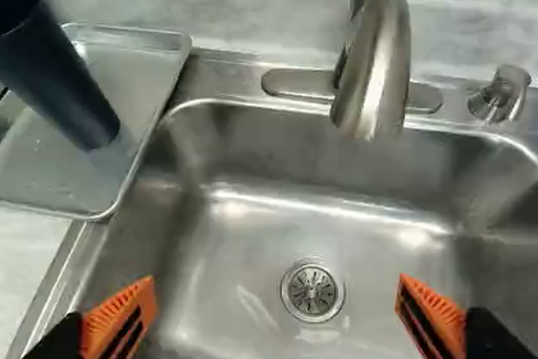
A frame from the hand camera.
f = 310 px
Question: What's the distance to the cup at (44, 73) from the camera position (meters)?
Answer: 0.306 meters.

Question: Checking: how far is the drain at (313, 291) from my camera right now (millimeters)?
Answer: 547 millimeters.

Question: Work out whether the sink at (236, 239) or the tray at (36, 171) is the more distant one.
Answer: The sink.

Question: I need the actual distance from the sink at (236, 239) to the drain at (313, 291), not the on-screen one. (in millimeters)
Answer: 171 millimeters.

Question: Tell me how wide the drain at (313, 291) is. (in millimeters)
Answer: 110 millimeters.

